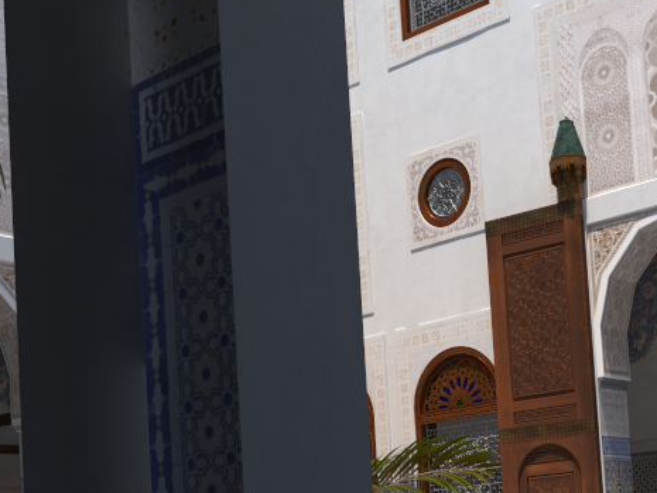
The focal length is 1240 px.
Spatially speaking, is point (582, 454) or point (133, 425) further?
point (582, 454)

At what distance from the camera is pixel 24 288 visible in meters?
1.23

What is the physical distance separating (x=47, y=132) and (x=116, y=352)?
0.74 ft

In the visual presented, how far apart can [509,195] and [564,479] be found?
5.27ft

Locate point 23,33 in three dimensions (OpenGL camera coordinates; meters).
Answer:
(-0.30, 0.20, -1.30)

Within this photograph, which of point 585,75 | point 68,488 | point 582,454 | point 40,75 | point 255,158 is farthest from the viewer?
point 585,75

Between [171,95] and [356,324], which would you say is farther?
[171,95]

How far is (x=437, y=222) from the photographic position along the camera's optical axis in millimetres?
7210

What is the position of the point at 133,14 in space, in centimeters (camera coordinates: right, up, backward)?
(-20, 24, -140)

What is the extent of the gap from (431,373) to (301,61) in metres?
6.06

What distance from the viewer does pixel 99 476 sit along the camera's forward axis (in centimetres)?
123

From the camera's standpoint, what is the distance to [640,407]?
8642 mm

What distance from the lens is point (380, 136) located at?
7635mm

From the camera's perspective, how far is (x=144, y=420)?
4.23 feet

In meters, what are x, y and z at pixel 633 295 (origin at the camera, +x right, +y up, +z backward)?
(1.61, -0.25, -6.52)

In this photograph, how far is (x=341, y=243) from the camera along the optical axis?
110 cm

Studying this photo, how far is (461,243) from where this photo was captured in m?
7.06

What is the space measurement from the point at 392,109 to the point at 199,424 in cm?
646

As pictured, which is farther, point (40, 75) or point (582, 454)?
point (582, 454)

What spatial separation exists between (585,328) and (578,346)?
10cm

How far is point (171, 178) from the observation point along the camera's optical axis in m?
1.32

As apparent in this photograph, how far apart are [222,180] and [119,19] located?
0.81ft

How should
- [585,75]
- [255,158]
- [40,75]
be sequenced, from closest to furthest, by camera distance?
1. [255,158]
2. [40,75]
3. [585,75]
